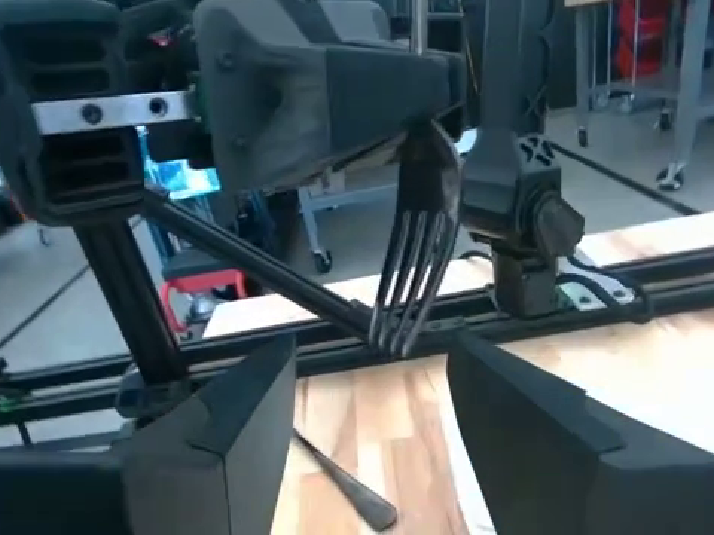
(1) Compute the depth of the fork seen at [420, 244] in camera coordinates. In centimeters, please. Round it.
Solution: 18 centimeters
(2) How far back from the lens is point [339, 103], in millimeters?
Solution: 136 millimeters
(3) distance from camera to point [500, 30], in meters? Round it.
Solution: 0.37 meters
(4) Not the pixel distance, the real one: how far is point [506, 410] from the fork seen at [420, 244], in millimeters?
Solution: 100 millimeters
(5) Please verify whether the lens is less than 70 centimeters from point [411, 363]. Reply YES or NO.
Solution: YES
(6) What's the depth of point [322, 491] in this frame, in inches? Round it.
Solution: 14 inches
